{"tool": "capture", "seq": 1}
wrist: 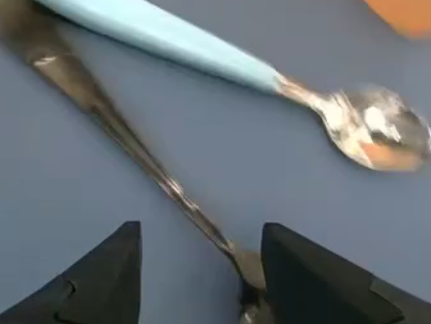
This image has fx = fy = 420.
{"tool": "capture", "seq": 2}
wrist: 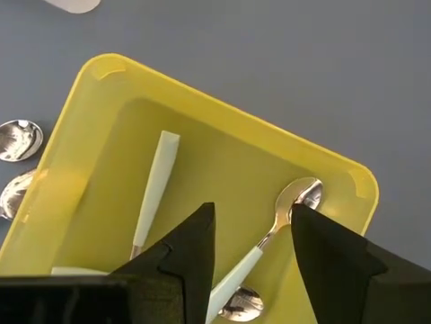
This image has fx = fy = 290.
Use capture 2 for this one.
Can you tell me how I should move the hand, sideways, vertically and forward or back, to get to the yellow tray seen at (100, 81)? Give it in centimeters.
8.6 to the left, 4.3 up and 8.1 forward
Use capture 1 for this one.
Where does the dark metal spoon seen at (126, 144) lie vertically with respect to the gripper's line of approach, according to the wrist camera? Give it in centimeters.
1.7 up
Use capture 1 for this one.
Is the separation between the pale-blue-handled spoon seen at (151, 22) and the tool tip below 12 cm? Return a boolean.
true
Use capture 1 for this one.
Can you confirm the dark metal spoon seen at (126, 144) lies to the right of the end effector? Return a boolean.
false
